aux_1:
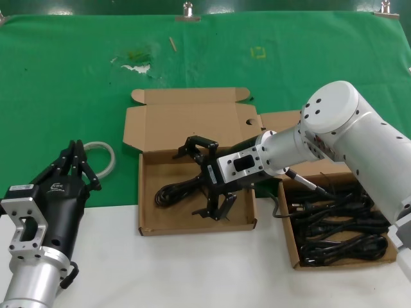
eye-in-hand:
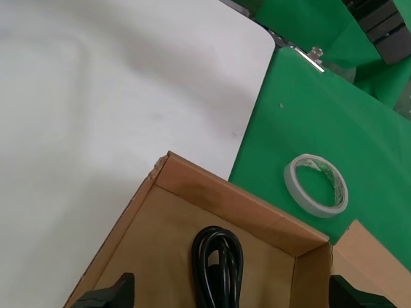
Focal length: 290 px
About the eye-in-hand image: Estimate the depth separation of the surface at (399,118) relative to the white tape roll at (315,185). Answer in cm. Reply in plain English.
My estimate is 22.1 cm.
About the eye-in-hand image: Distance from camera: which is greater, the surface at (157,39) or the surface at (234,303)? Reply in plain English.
The surface at (157,39), I'd say.
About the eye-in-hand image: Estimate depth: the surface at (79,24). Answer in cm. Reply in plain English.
The depth is 38.4 cm.
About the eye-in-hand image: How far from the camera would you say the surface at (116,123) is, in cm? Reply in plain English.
The depth is 31.9 cm.
